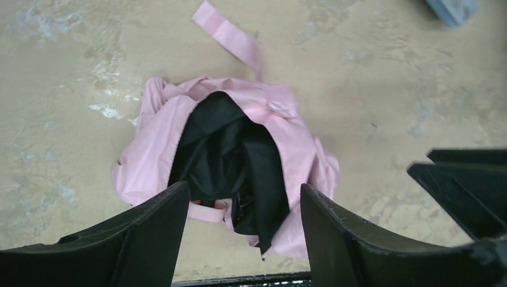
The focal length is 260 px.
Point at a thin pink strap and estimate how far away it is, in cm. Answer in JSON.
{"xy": [229, 36], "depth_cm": 34.0}
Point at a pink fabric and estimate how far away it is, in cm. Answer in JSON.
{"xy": [141, 170], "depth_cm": 27.8}
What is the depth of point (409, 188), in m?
0.449
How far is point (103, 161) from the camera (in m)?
0.341
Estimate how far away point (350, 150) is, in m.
0.410
